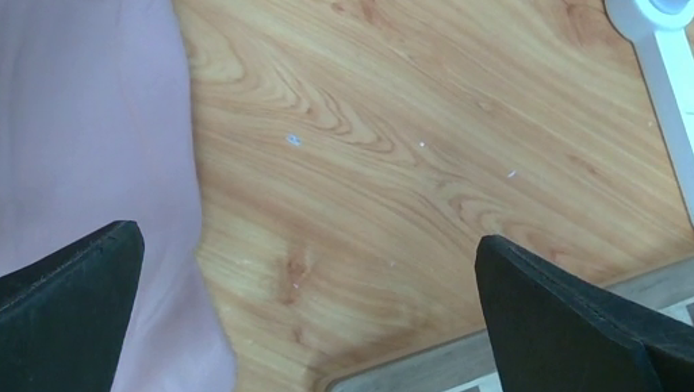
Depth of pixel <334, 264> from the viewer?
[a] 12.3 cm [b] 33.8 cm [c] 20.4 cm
[b] 33.8 cm
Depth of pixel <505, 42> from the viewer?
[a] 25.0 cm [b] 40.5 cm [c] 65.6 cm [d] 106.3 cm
[b] 40.5 cm
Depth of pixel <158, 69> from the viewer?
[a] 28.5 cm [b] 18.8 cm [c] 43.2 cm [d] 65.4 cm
[a] 28.5 cm
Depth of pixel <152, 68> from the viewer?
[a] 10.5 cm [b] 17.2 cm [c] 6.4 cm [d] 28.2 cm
[d] 28.2 cm
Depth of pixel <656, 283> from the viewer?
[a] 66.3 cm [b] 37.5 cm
[b] 37.5 cm
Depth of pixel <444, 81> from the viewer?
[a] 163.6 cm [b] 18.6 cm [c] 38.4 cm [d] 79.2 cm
[c] 38.4 cm
